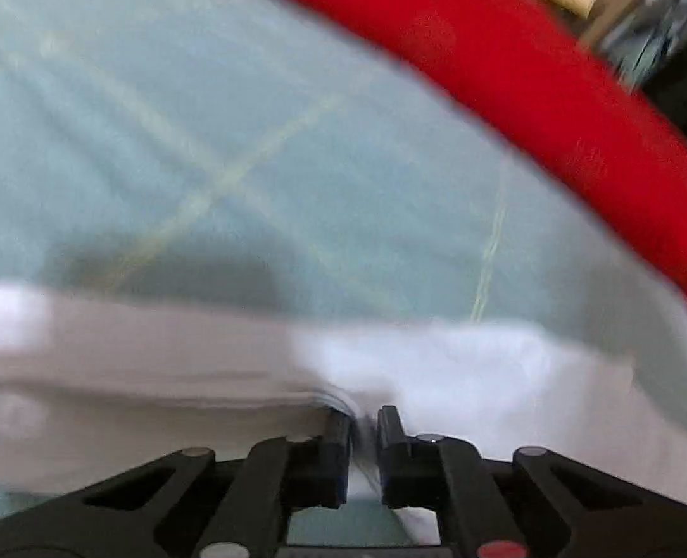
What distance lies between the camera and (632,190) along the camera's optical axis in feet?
1.570

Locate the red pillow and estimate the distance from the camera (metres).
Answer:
(495, 68), 0.449 metres

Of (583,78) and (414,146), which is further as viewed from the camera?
(583,78)

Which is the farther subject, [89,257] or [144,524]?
[89,257]

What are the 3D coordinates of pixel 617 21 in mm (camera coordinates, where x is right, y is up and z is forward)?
(951, 930, 1291)

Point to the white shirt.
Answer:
[114, 359]

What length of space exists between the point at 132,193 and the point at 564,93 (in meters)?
0.451

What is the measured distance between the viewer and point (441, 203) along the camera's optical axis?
0.342 metres

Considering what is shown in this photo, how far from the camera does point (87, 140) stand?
8.36 inches

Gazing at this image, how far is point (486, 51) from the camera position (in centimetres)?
44.5

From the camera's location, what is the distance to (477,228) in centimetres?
34.7

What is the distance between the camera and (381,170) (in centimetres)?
32.5

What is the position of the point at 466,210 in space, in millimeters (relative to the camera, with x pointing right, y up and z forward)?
(94, 53, 354)

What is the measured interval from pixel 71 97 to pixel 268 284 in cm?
15.9

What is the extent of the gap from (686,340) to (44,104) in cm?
69.0

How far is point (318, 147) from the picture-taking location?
304 mm

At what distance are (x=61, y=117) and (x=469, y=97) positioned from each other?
400 millimetres

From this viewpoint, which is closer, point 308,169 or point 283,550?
point 283,550

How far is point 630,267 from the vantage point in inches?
19.56
